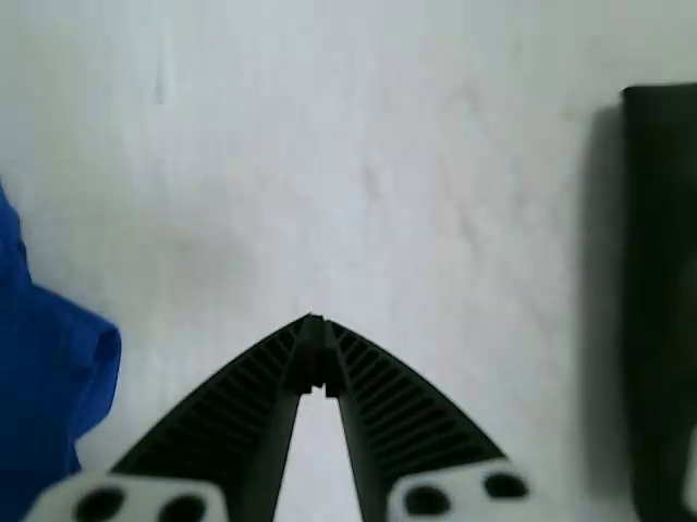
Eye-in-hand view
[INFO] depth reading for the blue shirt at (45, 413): 17.2 cm
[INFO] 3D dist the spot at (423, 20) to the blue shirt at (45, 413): 18.9 cm
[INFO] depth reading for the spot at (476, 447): 8.5 cm
